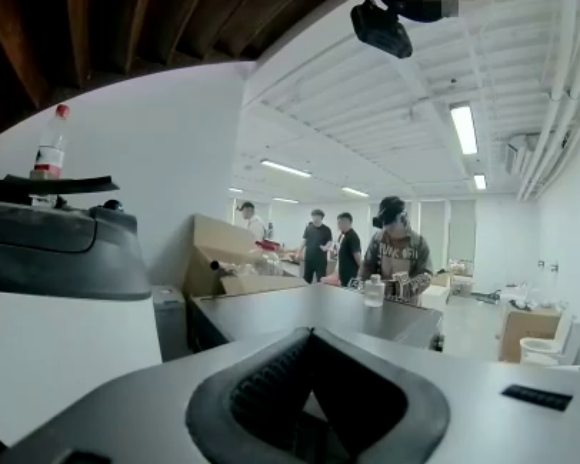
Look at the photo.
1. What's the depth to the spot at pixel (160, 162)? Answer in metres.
roughly 1.26 metres
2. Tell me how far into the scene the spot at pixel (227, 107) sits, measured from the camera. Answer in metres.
roughly 1.54 metres
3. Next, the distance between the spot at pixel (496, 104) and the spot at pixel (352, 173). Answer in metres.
roughly 3.21 metres
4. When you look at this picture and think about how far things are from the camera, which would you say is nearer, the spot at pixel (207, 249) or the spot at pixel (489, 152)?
the spot at pixel (207, 249)
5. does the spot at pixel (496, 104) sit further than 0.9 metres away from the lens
yes
